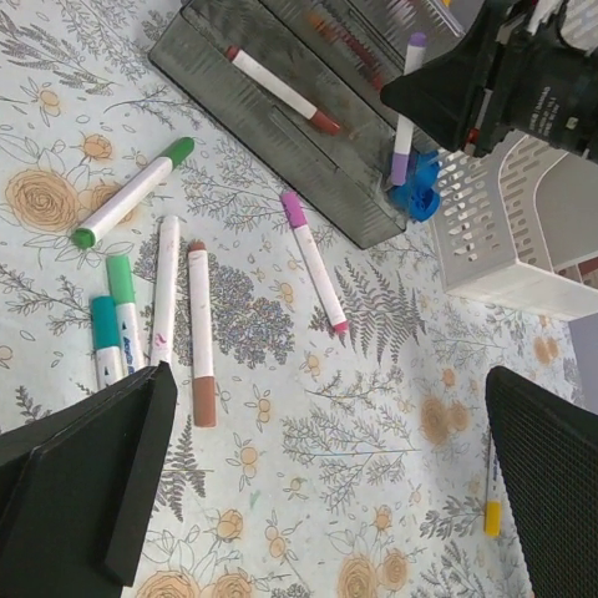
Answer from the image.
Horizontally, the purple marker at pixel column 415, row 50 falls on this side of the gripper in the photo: right
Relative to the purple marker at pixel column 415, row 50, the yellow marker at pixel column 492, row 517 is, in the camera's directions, 92 mm to the right, 386 mm down and 124 mm forward.
